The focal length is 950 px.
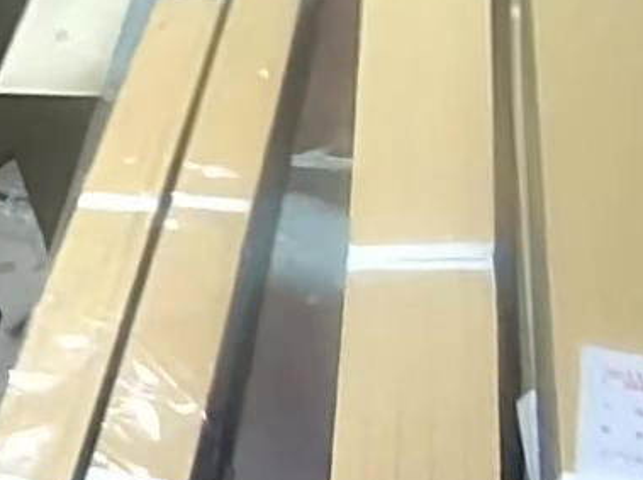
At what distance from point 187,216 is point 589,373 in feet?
2.023

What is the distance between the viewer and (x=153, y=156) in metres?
1.147

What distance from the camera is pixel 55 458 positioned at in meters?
0.866

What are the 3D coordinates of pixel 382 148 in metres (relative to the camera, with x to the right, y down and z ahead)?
(0.041, -0.062, 0.663)

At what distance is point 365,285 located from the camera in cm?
60.7

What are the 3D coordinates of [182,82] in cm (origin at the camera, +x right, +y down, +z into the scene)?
(-18.0, -20.4, 124.0)

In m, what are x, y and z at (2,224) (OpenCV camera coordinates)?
(-0.757, -0.038, 2.222)

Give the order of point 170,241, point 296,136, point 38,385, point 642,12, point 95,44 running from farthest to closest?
point 95,44, point 296,136, point 170,241, point 38,385, point 642,12

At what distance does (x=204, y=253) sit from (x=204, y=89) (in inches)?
12.04

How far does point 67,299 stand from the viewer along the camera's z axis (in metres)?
1.002

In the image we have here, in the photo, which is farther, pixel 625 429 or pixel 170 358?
pixel 170 358

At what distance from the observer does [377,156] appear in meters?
0.662

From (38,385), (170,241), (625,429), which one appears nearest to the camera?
(625,429)

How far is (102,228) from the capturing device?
1077 mm

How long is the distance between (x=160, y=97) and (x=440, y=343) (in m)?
0.735

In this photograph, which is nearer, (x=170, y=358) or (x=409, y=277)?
(x=409, y=277)

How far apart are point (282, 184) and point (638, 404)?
0.729 metres

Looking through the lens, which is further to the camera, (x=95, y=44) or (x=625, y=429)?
(x=95, y=44)

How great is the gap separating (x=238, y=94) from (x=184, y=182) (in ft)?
0.555

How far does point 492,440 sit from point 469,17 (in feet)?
1.052

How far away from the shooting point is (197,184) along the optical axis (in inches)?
44.31

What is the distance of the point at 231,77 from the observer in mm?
1253

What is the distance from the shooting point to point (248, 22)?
1.331 metres
